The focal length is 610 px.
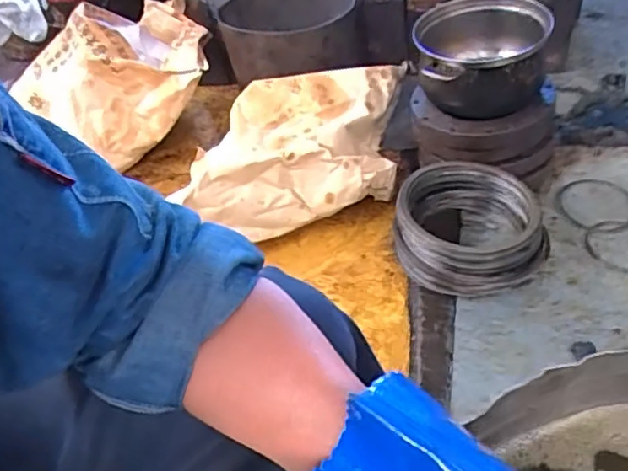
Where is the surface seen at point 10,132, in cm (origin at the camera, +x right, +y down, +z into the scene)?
(-12.3, -4.2, 25.4)

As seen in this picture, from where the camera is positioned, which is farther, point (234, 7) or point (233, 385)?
point (234, 7)

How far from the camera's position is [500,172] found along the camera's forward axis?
94.9cm

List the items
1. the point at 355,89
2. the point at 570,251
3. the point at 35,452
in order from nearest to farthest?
the point at 35,452
the point at 570,251
the point at 355,89

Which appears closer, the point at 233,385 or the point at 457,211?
the point at 233,385

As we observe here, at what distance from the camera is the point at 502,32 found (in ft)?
3.46

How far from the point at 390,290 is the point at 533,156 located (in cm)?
32.4

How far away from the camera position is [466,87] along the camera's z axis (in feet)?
3.12

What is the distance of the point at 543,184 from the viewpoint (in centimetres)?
103.4

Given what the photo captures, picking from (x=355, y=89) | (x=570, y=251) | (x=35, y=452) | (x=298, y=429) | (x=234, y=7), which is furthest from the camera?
(x=234, y=7)

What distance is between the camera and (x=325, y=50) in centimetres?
113.8

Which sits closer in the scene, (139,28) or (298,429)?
(298,429)

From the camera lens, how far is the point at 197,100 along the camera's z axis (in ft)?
4.93

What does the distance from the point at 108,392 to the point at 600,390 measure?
35.2 centimetres

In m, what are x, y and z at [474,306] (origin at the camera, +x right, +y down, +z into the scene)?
(0.235, 0.104, 0.882)

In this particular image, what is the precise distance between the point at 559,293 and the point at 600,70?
705 mm

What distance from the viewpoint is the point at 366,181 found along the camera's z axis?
103.2cm

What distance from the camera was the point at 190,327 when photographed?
0.32 metres

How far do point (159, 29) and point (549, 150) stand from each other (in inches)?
35.30

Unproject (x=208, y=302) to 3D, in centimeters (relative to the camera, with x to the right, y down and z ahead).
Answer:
(-5.4, 3.4, 31.8)

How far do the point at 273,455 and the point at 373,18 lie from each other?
1219 millimetres

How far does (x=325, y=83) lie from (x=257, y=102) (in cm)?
12.7

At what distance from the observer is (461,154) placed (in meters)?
0.99
